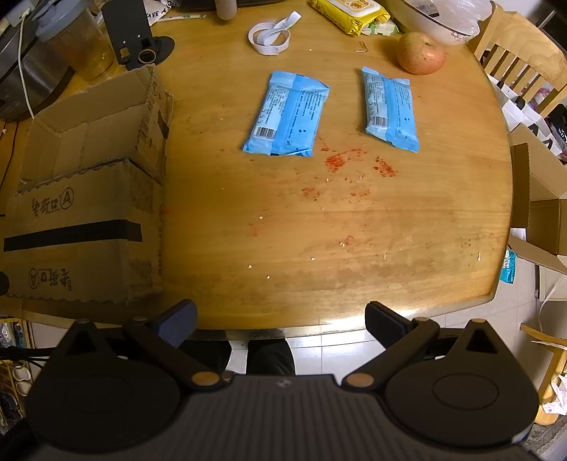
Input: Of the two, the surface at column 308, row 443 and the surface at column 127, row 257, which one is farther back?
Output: Probably the surface at column 127, row 257.
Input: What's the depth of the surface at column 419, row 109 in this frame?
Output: 30.8 cm.
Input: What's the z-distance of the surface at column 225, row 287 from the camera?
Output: Looks like 27.4 cm.
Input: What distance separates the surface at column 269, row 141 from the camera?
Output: It's about 27.8 cm away.
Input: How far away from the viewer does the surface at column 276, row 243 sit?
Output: Approximately 28.1 cm.
